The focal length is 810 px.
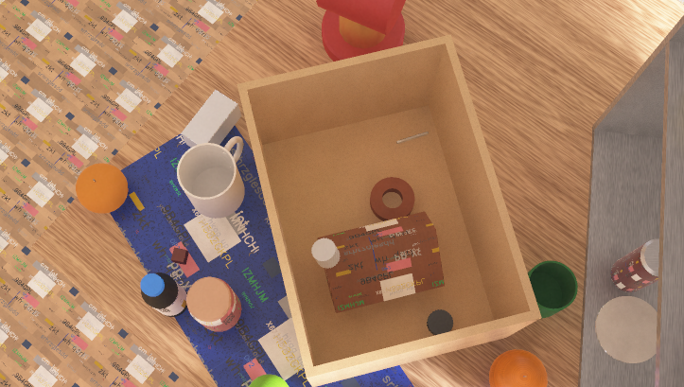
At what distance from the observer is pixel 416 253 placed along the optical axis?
1151mm

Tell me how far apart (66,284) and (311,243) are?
937mm

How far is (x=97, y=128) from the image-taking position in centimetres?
205.2

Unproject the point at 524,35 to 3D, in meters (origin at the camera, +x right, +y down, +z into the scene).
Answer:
(0.305, -0.264, 1.352)

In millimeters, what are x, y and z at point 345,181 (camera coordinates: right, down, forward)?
(6, -19, 1276)

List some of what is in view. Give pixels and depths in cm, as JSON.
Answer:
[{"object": "cube", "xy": [180, 255], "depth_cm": 122.4}, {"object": "cap", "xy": [439, 322], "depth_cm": 119.8}, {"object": "mug", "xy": [212, 178], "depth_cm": 127.6}]

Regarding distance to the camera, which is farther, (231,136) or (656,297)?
(231,136)

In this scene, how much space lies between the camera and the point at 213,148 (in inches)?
47.01

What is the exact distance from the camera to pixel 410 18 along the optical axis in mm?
1361

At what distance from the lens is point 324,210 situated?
4.141ft

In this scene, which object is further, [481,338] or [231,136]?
[231,136]

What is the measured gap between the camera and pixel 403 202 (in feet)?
4.088

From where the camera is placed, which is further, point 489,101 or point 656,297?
point 489,101

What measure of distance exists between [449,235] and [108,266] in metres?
0.530

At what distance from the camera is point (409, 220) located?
1180 millimetres

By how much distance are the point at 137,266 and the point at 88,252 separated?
8.1 cm

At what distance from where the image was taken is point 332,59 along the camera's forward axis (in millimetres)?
1330

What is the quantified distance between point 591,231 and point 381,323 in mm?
354
